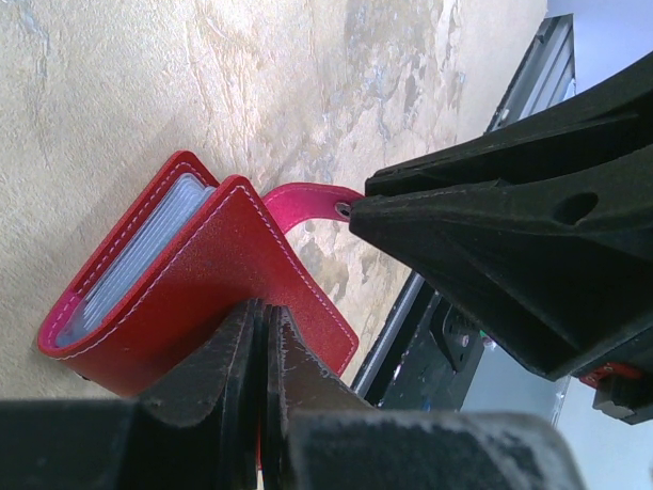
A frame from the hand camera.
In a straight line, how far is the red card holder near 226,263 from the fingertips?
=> That's about 2.1 centimetres.
